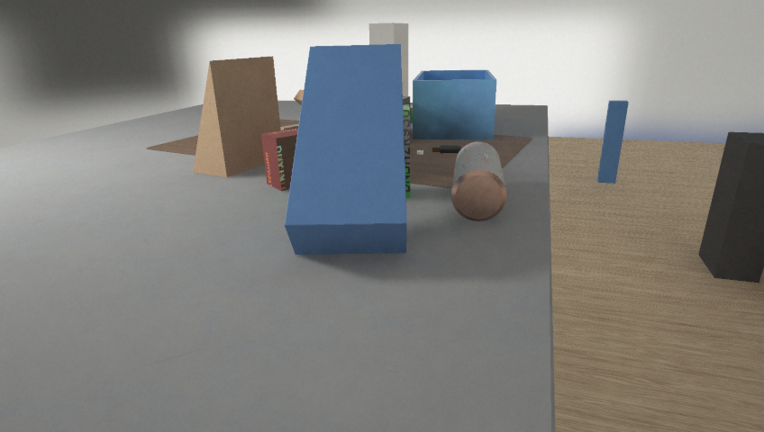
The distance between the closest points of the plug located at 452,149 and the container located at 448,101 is 8.9 centimetres.
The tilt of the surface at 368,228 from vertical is 32°.
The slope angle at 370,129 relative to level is 35°.
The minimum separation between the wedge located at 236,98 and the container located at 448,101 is 23.7 centimetres.
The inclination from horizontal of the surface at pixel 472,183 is 90°.
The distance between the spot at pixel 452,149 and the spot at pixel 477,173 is 28.9 centimetres.
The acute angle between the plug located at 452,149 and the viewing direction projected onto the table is 86°.
